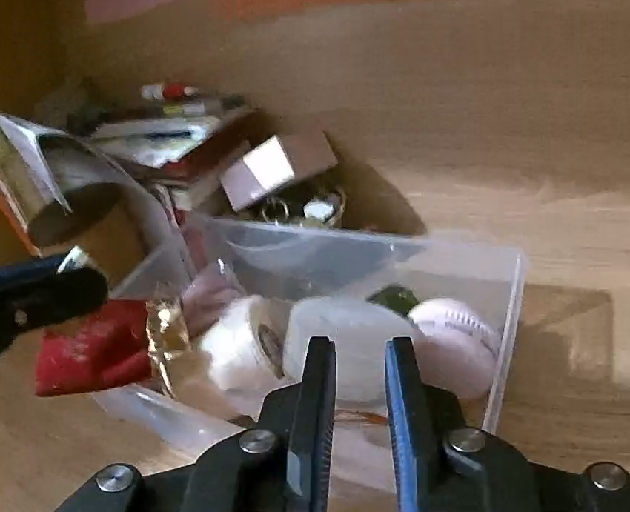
Checking the surface at (111,7) against the surface at (337,10), the one with less depth is the surface at (337,10).
The depth of the surface at (445,143) is 0.338 metres.
Subtracting the depth of the surface at (13,397) from that of the surface at (95,3) gives 0.058 metres.
Seen from the camera, the surface at (38,150) lies at a depth of 0.261 metres.
The distance from the camera to the surface at (547,217) is 0.334 metres.
Going straight from the surface at (38,150) to the surface at (13,397) covers 0.223 metres.
